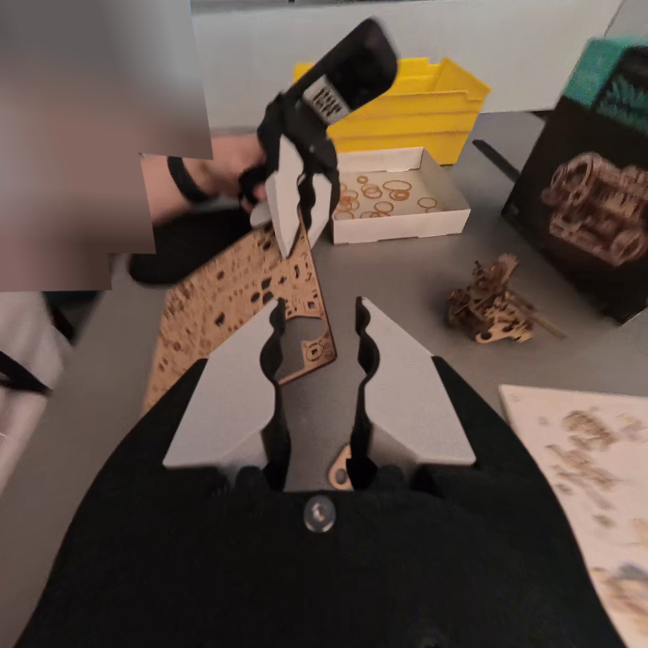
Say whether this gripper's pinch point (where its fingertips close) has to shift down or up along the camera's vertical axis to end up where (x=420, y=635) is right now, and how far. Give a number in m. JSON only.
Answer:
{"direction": "down", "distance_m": 0.056}

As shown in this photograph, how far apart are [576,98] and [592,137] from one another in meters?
0.044

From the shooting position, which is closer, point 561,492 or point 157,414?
point 157,414

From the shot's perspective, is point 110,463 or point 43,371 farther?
point 43,371

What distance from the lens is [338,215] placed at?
1.280ft

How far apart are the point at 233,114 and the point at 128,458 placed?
299.1 centimetres

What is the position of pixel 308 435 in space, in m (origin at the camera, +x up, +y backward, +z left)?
(-0.087, -0.213, 0.012)

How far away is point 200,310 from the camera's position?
0.238 meters

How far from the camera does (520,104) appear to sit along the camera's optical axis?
2472 mm

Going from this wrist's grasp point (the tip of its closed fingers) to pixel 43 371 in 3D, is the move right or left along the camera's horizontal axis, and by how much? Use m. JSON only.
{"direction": "left", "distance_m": 0.265}

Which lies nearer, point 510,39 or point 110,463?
point 110,463

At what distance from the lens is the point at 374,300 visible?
294 millimetres

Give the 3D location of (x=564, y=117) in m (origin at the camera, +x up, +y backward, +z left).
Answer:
(0.206, -0.271, -0.240)

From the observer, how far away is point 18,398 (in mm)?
231

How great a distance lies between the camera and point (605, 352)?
0.245 metres

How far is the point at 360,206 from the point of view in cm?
40.0

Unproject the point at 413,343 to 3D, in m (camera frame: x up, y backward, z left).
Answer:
(-0.007, -0.100, -0.033)

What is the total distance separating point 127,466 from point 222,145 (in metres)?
0.298

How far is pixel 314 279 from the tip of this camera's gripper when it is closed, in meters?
0.039

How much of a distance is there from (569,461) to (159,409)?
0.253 m

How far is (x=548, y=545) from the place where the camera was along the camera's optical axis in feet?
0.162

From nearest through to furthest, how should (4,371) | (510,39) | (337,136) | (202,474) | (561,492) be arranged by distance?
(202,474), (561,492), (4,371), (337,136), (510,39)

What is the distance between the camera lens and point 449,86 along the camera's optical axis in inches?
19.15

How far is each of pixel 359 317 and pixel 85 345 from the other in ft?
0.972

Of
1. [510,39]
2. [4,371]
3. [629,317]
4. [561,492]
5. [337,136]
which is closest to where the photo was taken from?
[561,492]

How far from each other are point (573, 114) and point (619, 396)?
0.265 meters

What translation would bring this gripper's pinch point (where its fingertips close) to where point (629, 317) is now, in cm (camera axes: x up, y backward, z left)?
(-0.7, -9.3, -27.9)
